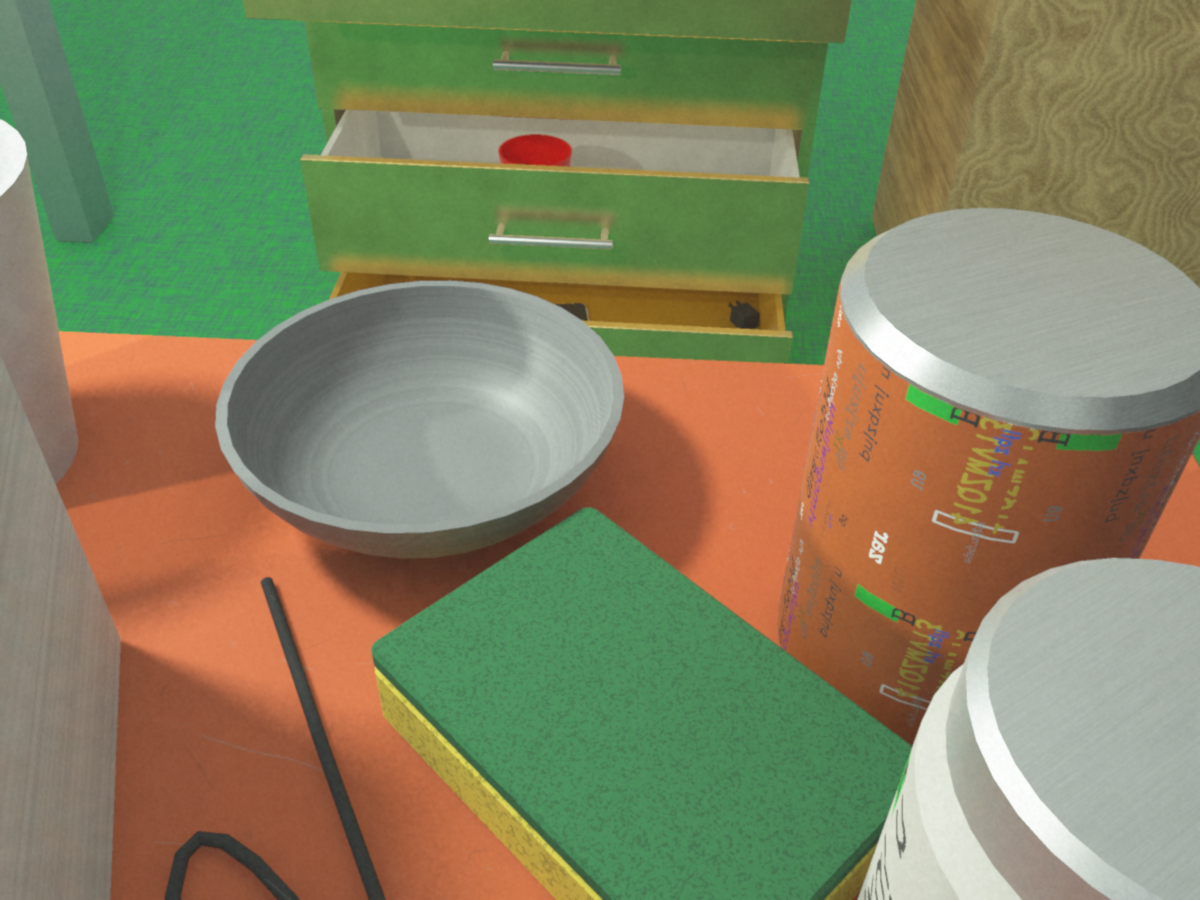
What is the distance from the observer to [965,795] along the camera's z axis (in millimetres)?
130

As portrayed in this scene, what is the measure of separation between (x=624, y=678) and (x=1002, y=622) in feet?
0.393

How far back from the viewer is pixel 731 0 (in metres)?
1.019

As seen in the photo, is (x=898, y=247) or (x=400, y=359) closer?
(x=898, y=247)

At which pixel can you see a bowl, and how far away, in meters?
(420, 416), 0.347 meters

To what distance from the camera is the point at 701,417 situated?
356 mm

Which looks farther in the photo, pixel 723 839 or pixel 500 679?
pixel 500 679

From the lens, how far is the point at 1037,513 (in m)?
0.201

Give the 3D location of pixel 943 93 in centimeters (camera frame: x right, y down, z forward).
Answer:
(44.7, -46.4, 142.5)

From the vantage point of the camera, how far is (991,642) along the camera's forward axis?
0.441 ft

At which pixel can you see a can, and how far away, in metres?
(980, 438), 0.195 metres

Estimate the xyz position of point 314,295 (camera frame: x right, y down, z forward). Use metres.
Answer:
(-0.425, -0.230, 1.630)

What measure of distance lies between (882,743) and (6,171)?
27.2 centimetres

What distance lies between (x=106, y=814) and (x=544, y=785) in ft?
0.324

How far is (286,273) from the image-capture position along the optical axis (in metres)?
1.674

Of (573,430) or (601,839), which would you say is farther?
(573,430)

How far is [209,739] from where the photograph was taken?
10.29 inches

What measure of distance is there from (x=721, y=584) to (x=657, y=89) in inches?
41.63

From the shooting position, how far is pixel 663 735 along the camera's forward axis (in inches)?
9.17
